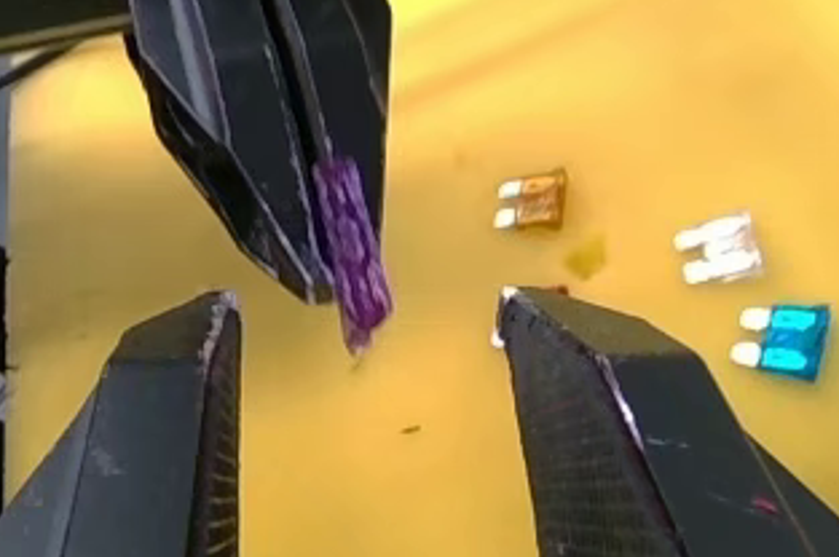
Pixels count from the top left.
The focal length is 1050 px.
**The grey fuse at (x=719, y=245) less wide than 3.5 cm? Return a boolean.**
true

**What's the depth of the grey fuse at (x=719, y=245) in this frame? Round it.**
Seen from the camera, the grey fuse at (x=719, y=245) lies at a depth of 25 cm.

